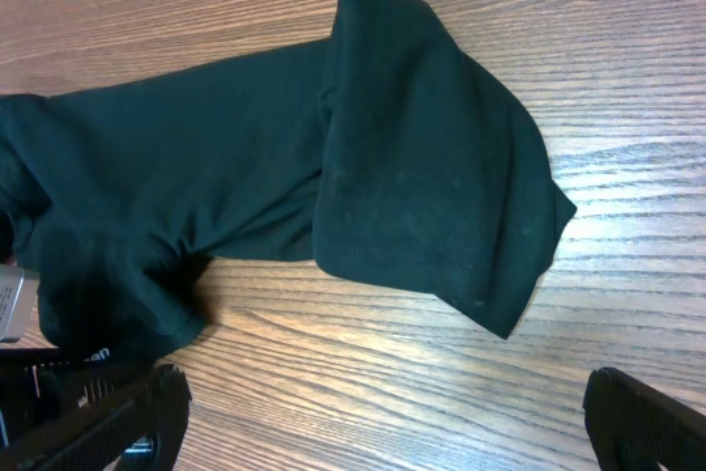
Is the garment @ (341, 149) sitting left or right of the fingertips?
=> Left.
Along the approach direction, how far is the garment @ (341, 149) past the fingertips?
=> Approx. 167 mm.
